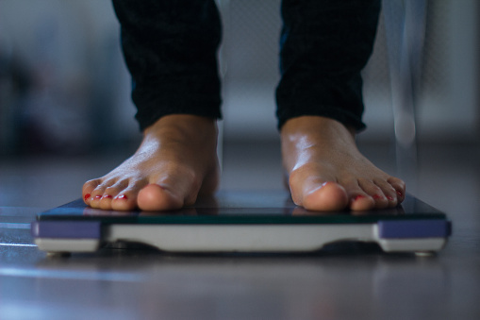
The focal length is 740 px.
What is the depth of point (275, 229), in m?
0.52
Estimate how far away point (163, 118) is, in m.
0.71
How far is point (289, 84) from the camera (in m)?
0.72
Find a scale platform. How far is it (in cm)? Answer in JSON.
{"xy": [243, 226], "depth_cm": 52.6}
